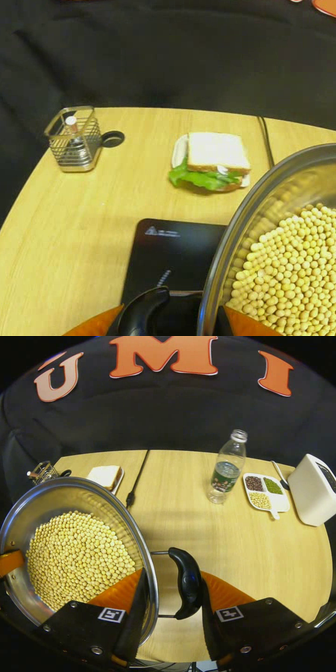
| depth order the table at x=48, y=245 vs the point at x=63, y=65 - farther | the point at x=63, y=65 |
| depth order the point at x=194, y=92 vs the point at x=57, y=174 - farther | the point at x=194, y=92 |
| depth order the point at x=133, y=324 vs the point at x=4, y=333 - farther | the point at x=4, y=333 |
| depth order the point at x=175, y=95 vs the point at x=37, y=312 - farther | the point at x=175, y=95 |
